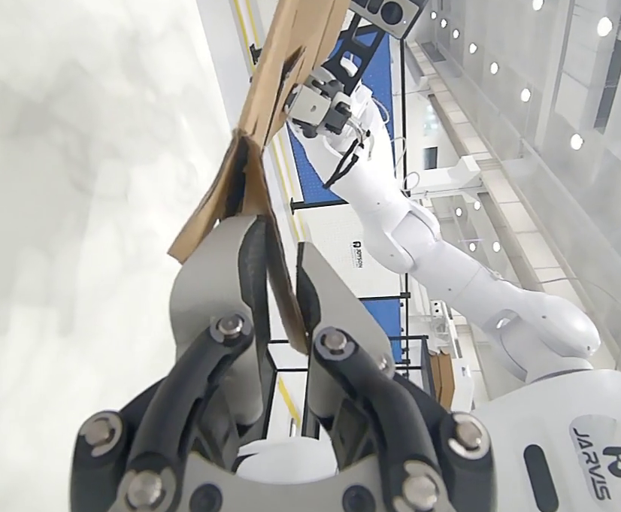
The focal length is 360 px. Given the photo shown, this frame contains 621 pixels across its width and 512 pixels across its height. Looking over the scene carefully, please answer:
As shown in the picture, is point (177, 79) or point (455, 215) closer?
point (177, 79)

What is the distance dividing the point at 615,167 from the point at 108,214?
531.7 centimetres

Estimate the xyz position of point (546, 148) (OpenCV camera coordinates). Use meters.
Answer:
(3.266, -1.483, 5.032)

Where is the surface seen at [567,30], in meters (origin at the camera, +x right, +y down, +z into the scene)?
(3.140, -2.738, 4.302)

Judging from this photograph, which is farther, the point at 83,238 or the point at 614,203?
the point at 614,203

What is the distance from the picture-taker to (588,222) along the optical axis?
4465 mm

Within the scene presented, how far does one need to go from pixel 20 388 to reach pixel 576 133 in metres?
5.825

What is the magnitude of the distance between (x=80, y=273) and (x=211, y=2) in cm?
246.3

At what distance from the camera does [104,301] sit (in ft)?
0.999

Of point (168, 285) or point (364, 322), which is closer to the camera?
point (364, 322)

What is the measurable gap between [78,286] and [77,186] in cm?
8.2

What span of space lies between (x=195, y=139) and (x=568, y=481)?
59.9cm

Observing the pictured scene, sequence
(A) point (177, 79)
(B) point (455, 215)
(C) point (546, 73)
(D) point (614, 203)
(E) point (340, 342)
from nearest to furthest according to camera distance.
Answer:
(E) point (340, 342)
(A) point (177, 79)
(D) point (614, 203)
(C) point (546, 73)
(B) point (455, 215)

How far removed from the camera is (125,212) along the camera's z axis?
34.1cm

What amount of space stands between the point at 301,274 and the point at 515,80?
6651 millimetres

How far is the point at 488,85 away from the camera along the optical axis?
5964 mm

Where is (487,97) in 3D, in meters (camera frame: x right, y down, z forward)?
(2.975, -2.661, 6.078)

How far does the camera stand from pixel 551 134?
16.174 feet

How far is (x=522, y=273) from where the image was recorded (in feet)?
16.897

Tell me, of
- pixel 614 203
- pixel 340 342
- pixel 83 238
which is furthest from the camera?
pixel 614 203

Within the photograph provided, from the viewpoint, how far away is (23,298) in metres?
0.226

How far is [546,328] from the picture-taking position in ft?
1.788

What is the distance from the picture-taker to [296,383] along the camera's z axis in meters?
3.071
